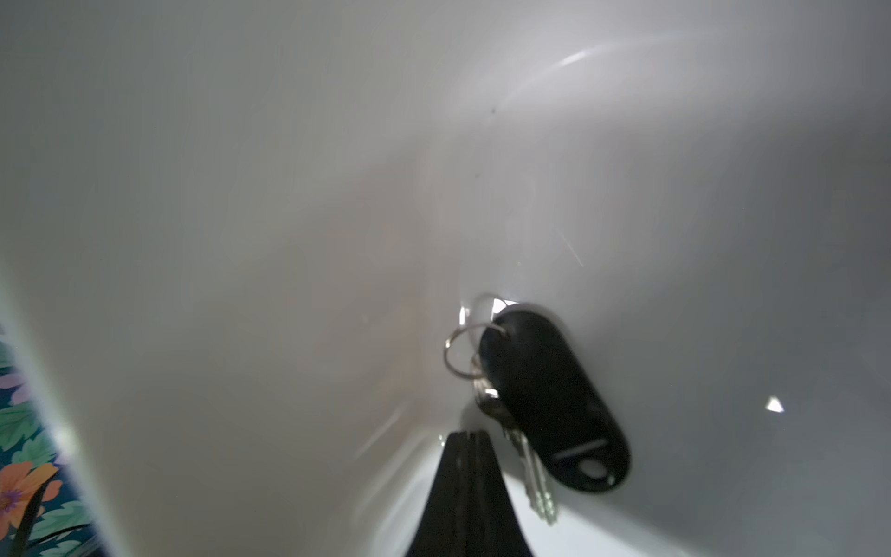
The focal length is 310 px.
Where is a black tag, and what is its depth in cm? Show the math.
Position in the image: (549, 395)
Edge pixels: (498, 315), (608, 490)
Apparent size = sqrt((608 - 498)^2 + (490 - 315)^2) = 207 px
True size: about 5.0 cm
Distance from the camera = focal length * true size / apparent size = 310 * 5.0 / 207 = 7.5 cm
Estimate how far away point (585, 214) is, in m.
0.061
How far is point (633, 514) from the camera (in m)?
0.080
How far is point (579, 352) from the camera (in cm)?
7.4
